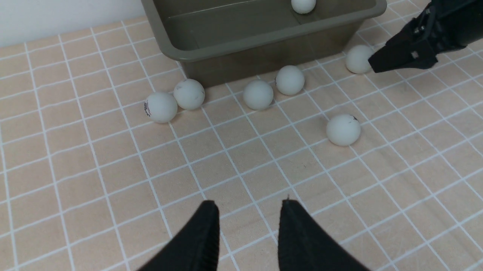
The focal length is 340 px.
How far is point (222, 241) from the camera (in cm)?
35.4
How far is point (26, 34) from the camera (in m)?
0.509
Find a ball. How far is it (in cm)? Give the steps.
Pixel: (160, 104)
Opposite edges: (144, 107), (177, 107)
Span in the image = 177 - 144 = 33 px
Real span ≈ 3.9 cm
Distance = focal length · real span / span in the image = 340 · 3.9 / 33 = 40.2 cm
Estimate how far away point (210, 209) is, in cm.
10.6
